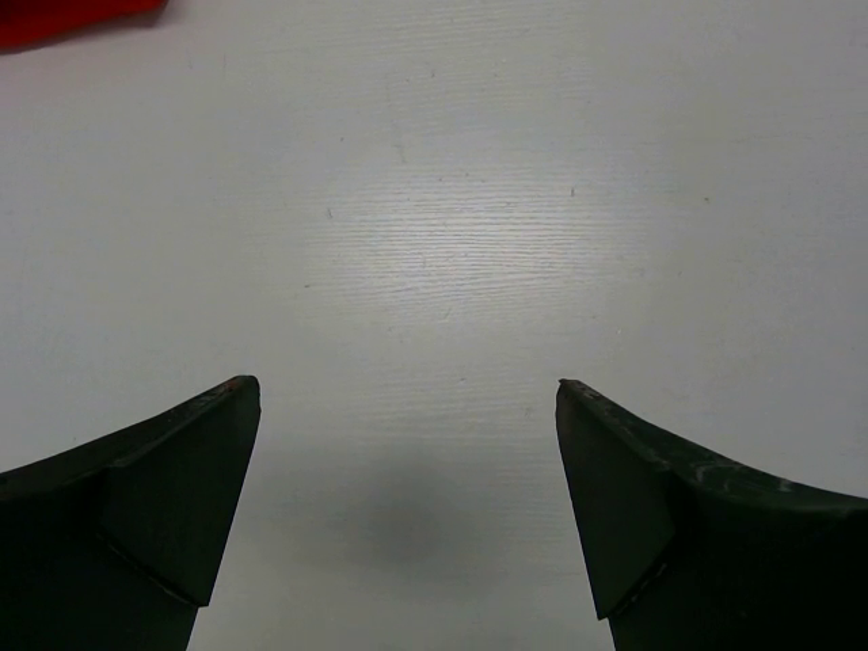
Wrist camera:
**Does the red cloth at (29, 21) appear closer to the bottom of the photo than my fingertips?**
No.

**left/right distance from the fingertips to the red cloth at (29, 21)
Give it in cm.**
The horizontal offset in the image from the tool tip to the red cloth at (29, 21) is 26.5 centimetres to the left.

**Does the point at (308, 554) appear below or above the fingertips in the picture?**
The point at (308, 554) appears below the fingertips in the picture.

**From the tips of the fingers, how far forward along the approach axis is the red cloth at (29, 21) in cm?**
Only counting the approach direction, the red cloth at (29, 21) is forward of the fingertip plane by 30.7 centimetres.

